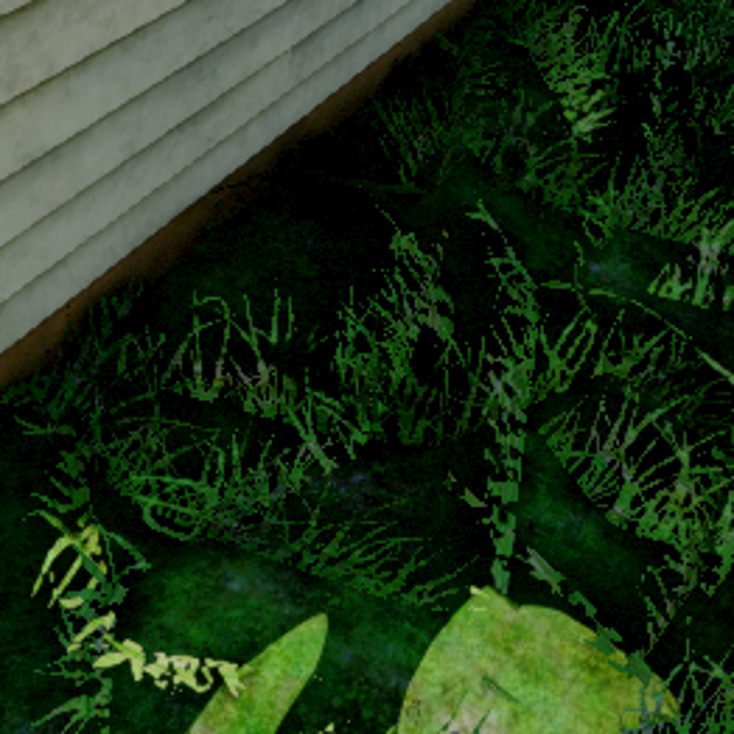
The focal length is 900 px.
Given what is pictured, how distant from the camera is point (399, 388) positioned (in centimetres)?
370

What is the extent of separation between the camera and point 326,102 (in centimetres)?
399

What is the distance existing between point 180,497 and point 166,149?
1.14 meters

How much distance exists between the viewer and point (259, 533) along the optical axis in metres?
3.22

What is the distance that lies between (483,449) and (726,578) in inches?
44.3

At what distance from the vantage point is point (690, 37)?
16.9 ft

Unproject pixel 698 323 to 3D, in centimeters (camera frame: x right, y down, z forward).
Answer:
(164, -21, 420)

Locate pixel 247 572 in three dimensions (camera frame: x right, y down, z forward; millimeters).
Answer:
(-354, 661, 3243)

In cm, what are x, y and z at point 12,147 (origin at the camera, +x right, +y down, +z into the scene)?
(-84, -56, 239)

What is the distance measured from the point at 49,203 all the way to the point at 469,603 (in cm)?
190

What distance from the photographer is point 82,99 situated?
249 cm

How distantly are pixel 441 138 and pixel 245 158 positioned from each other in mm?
1232

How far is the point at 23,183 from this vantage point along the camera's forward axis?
255cm

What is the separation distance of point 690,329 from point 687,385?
0.33 meters

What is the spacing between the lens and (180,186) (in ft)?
10.9

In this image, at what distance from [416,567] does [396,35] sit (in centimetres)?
241

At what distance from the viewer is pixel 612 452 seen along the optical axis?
139 inches

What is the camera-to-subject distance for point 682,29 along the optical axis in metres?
5.41
